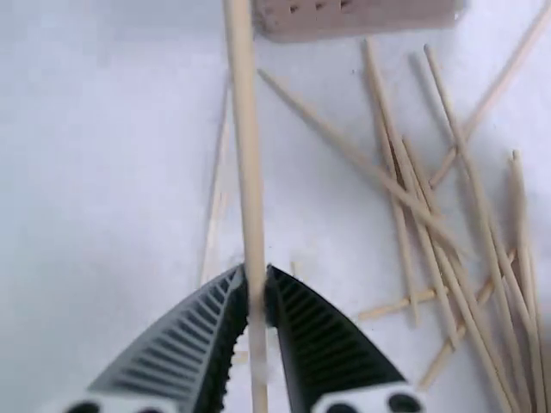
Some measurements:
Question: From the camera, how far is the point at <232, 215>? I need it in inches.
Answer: 10.0 in.

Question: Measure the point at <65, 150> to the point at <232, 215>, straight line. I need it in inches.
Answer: 4.7 in.

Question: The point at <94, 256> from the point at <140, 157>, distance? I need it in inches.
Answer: 3.0 in.

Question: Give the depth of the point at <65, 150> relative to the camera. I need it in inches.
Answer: 10.3 in.

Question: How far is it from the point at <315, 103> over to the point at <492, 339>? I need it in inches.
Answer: 7.1 in.

